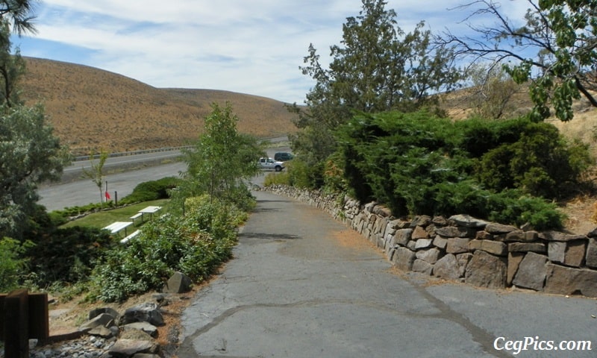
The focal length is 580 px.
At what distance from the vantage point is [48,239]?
16.4 meters

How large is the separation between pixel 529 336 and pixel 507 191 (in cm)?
346

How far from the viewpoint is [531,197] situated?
8969mm

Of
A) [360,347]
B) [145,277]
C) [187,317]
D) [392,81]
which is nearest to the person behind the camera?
[360,347]

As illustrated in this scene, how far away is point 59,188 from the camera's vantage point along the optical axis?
1576 inches

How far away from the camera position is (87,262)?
577 inches

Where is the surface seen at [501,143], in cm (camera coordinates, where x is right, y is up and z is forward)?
(367, 64, 1041)

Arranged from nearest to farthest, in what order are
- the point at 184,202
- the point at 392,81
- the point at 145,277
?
1. the point at 145,277
2. the point at 184,202
3. the point at 392,81

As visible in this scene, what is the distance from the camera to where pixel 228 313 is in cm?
752

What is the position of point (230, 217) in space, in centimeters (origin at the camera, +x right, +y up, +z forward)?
(-203, -114, 1717)

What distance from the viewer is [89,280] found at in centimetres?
1190

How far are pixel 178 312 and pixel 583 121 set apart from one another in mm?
11863

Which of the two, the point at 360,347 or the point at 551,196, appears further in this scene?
the point at 551,196

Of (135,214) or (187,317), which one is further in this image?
(135,214)

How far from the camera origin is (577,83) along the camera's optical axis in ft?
33.0

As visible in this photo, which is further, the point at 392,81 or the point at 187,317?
the point at 392,81

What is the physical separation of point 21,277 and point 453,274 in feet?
31.0

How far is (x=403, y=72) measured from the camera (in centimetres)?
2348

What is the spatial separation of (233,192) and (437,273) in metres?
12.1

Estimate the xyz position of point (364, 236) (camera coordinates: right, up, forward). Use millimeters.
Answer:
(1654, -1430, 14445)

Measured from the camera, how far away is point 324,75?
2566 centimetres

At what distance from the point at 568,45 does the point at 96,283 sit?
8633 millimetres

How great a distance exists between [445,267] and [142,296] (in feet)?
15.2
